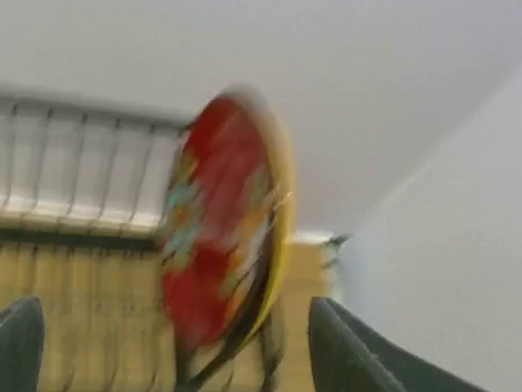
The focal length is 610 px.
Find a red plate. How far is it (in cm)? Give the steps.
Location: (220, 189)
Opposite edges: (194, 347), (236, 94)
Size in pixels = √((236 − 194)² + (347 − 94)²) = 256 px
Real size ≈ 15.8 cm
Distance from the camera = focal length × real size ÷ size in pixels = 610 × 15.8 ÷ 256 = 37.6 cm
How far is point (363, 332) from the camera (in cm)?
11.5
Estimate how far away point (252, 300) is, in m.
0.328
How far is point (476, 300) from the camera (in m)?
0.541
